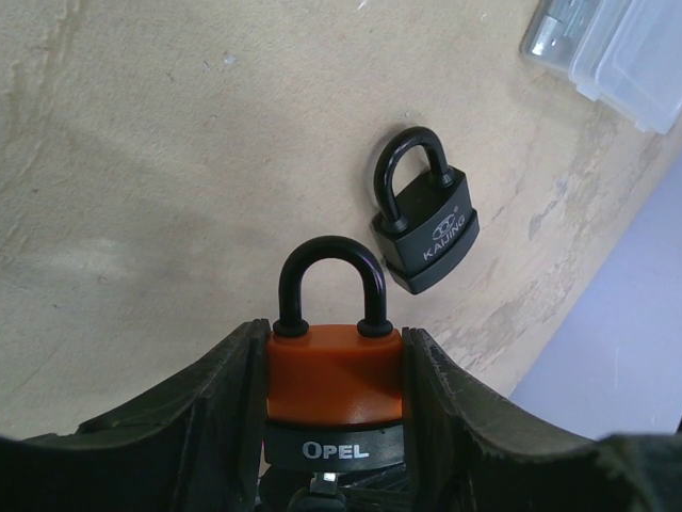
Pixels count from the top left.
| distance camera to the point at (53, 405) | 16.5cm |
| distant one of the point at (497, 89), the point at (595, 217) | The point at (595, 217) |
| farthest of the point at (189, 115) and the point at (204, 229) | The point at (204, 229) |
